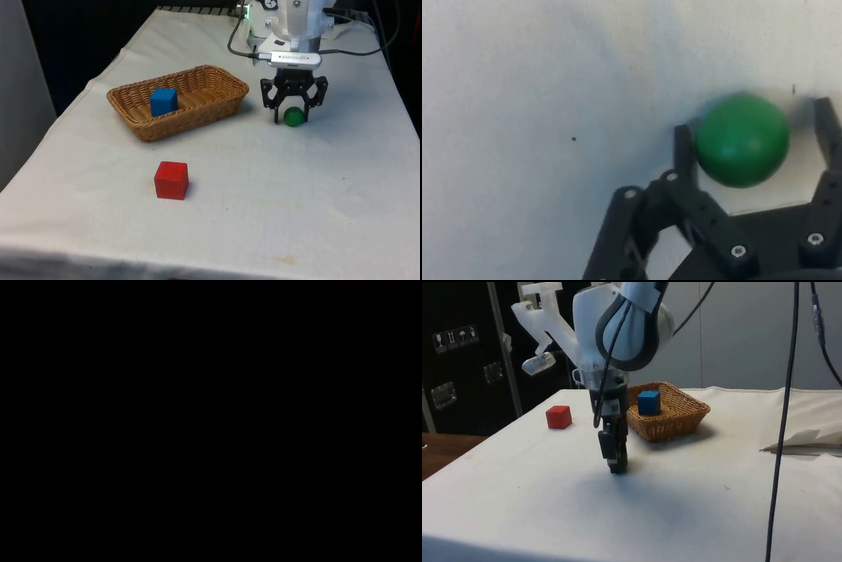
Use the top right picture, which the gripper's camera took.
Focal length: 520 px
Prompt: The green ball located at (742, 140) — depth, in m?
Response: 0.224 m

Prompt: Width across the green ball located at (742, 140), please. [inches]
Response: 1.7 in

